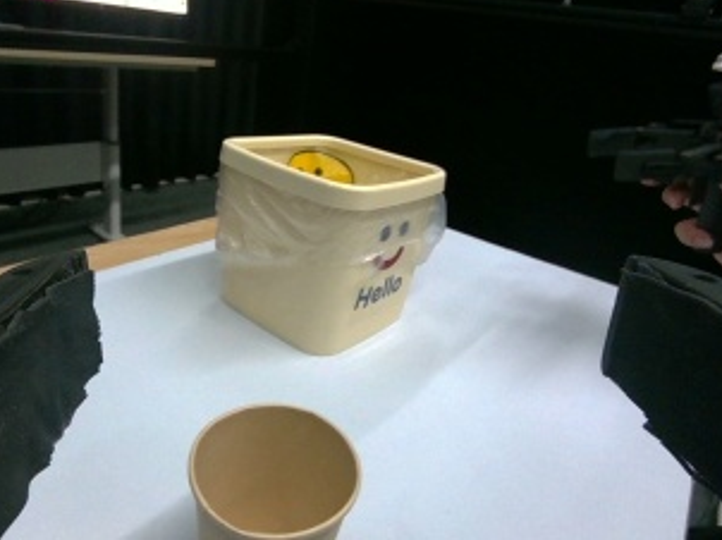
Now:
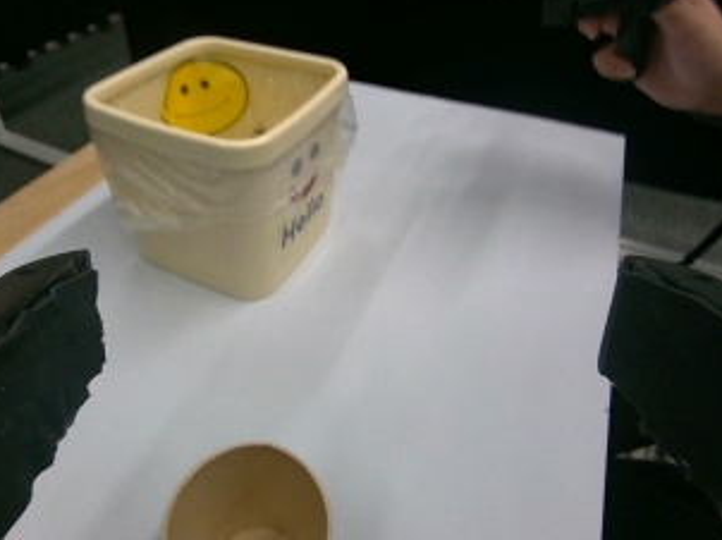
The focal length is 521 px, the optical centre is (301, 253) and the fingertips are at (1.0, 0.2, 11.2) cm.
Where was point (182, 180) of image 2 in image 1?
[285, 216]
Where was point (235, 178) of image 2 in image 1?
[331, 218]
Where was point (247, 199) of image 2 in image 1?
[337, 241]
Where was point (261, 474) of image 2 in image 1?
[295, 452]
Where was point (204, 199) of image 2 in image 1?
[299, 236]
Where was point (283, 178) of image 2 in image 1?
[372, 236]
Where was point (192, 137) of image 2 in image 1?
[305, 176]
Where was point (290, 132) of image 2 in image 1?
[388, 193]
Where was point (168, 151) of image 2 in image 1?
[281, 187]
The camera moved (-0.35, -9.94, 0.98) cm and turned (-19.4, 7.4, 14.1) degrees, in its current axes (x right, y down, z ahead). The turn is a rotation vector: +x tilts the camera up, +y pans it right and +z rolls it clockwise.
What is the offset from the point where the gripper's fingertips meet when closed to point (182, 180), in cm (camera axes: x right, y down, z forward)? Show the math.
Same point in image 1: (285, 216)
Lens distortion: small
Without the rotation = (285, 216) rotated by (19.4, -7.4, -14.1) degrees = (180, 41)
Shift in y = 41 − 180 = -139 px
Pixels from centre = 41 − 253 = -212 px
Depth = (focal length × move down − pixels from centre × move ahead) / shift = (521 × (-9.94) − (-212) × 0.98) / (-139) = (-5178.74 − (-207.76)) / (-139) = -4970.98 / (-139) = 35.8 cm
Right of the camera = (x − centre x) × depth / focal length = (182 − 301) × 35.8 / 521 = -8.2 cm
Down from the camera = (y − centre y) × depth / focal length = (180 − 253) × 35.8 / 521 = -5.0 cm
Offset = (right, down, depth) − fingertips = (-8.2, -5.0, 35.8) − (1.0, 0.2, 11.2) = (-9.2, -5.2, 24.6) cm
If I closed now, would that point be between the fingertips? no
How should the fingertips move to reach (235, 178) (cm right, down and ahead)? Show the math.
Same point in image 1: (331, 218)
Lens distortion: small
Without the rotation = (331, 218) rotated by (19.4, -7.4, -14.1) degrees = (230, 32)
Shift in y = 32 − 178 = -146 px
Pixels from centre = 32 − 253 = -221 px
Depth = (focal length × move down − pixels from centre × move ahead) / shift = (521 × (-9.94) − (-221) × 0.98) / (-146) = (-5178.74 − (-216.58)) / (-146) = -4962.16 / (-146) = 34.0 cm
Right of the camera = (x − centre x) × depth / focal length = (235 − 301) × 34.0 / 521 = -4.3 cm
Down from the camera = (y − centre y) × depth / focal length = (178 − 253) × 34.0 / 521 = -4.9 cm
Offset = (right, down, depth) − fingertips = (-4.3, -4.9, 34.0) − (1.0, 0.2, 11.2) = (-5.3, -5.1, 22.8) cm
If I closed now, would that point be between the fingertips? no
